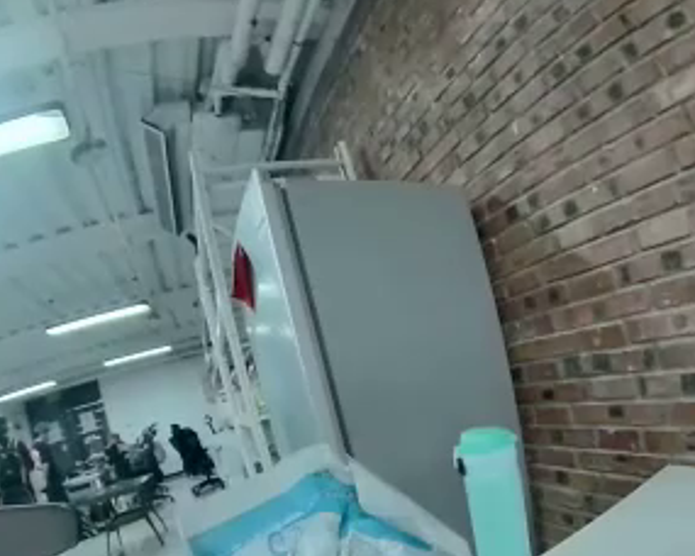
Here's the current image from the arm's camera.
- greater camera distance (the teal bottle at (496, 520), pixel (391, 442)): pixel (391, 442)
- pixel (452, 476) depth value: 71.6 centimeters
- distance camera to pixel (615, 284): 69.5 centimeters
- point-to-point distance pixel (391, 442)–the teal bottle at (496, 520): 39.3 centimeters
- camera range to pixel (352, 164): 155.6 centimeters
